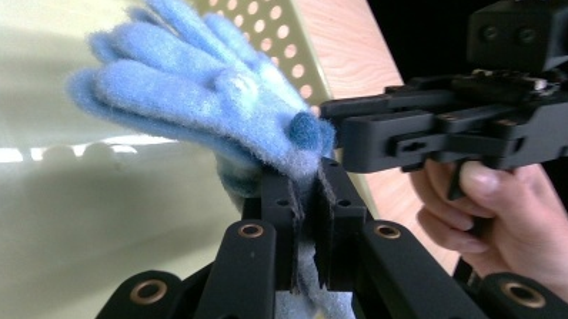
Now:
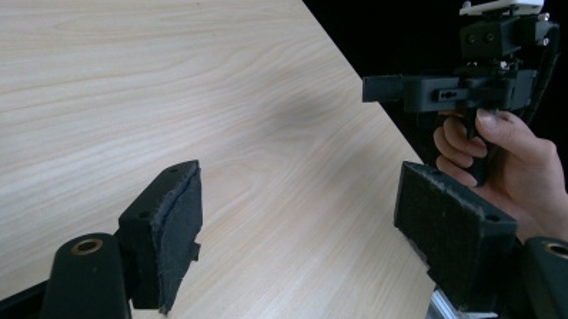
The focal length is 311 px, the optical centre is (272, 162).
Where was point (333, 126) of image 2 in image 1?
hidden
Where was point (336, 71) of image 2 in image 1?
hidden
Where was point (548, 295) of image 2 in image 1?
on the gripper
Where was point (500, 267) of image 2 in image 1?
on the gripper
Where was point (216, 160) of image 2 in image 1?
hidden
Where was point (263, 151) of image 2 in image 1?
hidden
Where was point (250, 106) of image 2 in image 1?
hidden
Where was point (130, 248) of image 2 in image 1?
on the gripper
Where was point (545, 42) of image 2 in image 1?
out of view
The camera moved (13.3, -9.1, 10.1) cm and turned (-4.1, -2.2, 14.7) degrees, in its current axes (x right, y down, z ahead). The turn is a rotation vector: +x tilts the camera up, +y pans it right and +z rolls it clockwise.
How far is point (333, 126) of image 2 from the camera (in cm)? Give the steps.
Same point in image 1: hidden, so can't triangulate
Depth ≈ 40.8 cm
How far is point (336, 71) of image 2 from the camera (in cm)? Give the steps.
Same point in image 1: hidden, so can't triangulate
Depth ≈ 48.5 cm
